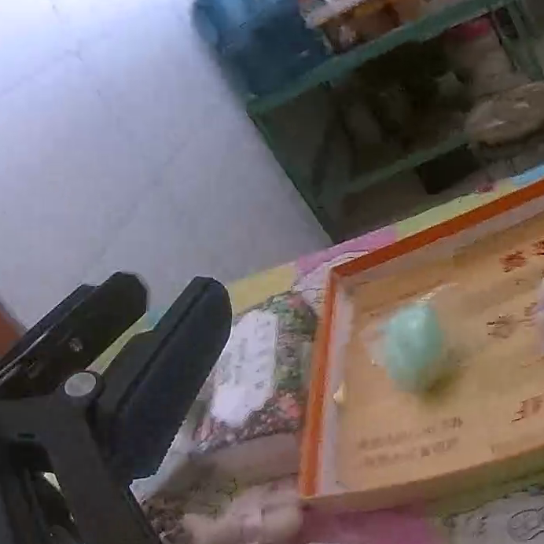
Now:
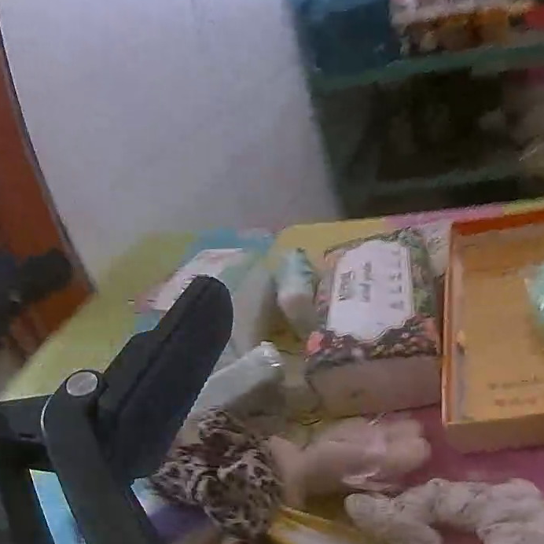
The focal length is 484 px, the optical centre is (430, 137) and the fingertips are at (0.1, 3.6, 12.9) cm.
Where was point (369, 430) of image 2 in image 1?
[254, 504]
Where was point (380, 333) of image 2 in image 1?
[246, 416]
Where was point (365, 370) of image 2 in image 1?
[240, 451]
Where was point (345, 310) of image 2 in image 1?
[224, 394]
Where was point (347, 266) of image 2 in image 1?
[228, 346]
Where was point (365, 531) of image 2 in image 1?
out of view
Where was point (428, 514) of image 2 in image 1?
out of view
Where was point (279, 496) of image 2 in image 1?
out of view
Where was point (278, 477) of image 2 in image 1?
out of view
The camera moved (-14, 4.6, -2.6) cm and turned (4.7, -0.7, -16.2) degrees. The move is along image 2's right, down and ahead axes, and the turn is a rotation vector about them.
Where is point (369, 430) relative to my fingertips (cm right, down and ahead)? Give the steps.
Same point in image 1: (254, 504)
Lens distortion: too large to triangulate
Depth ~ 23.2 cm
Right of the camera ~ -3.4 cm
Down from the camera ~ 16.3 cm
Offset = (right, down, depth) - fingertips = (-3.4, 16.3, 23.2) - (0.1, 3.6, 12.9) = (-3.5, 12.7, 10.3) cm
Between the fingers? no
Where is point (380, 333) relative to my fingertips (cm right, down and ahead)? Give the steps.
Same point in image 1: (246, 416)
Lens distortion: too large to triangulate
Depth ~ 27.9 cm
Right of the camera ~ -3.0 cm
Down from the camera ~ 12.1 cm
Offset = (right, down, depth) - fingertips = (-3.0, 12.1, 27.9) - (0.1, 3.6, 12.9) = (-3.1, 8.5, 15.0) cm
Between the fingers? no
